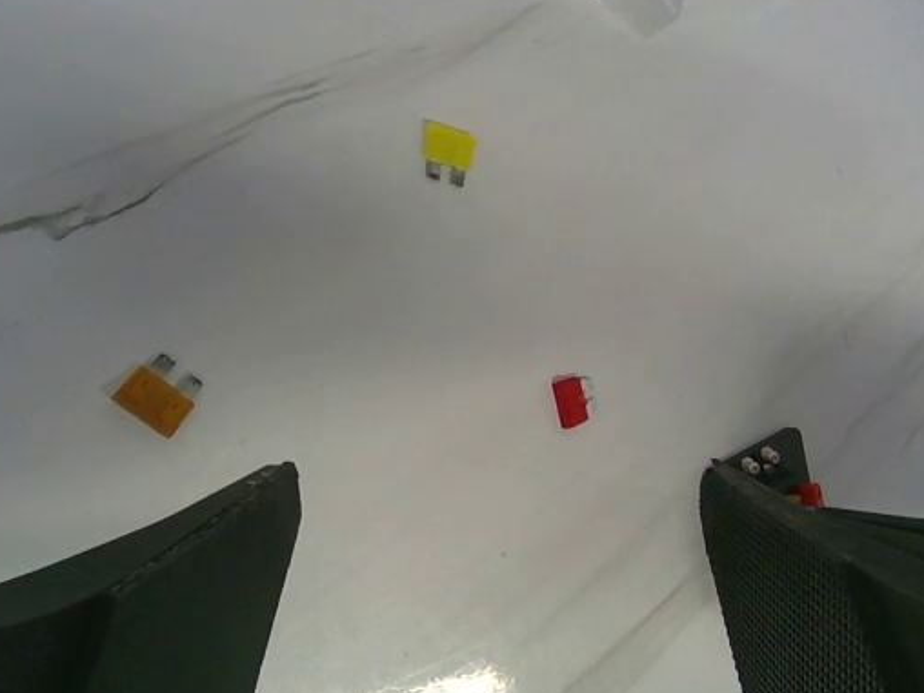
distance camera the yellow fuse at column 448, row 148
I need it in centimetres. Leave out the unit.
25.4
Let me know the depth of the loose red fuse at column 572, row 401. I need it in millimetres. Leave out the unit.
279
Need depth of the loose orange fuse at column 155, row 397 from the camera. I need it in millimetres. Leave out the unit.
201
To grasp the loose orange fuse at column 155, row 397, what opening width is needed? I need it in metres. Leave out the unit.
0.020
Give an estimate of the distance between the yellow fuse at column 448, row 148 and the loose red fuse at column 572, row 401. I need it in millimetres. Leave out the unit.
105
